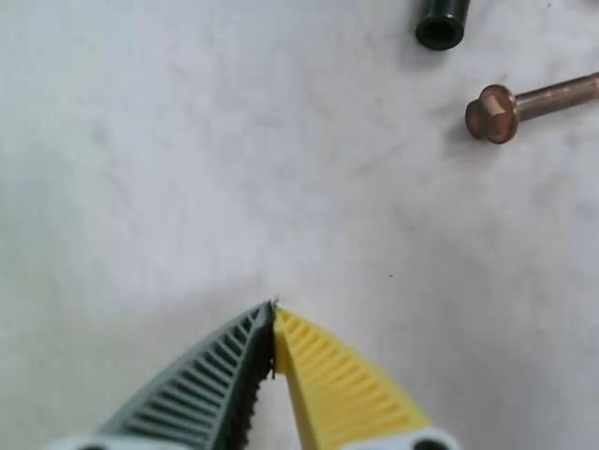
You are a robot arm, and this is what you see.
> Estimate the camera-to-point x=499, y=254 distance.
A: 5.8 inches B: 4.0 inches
A
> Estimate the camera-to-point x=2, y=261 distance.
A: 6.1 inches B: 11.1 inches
A
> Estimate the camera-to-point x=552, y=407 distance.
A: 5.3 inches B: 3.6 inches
A
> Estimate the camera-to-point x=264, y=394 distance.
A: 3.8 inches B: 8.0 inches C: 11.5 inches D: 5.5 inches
D
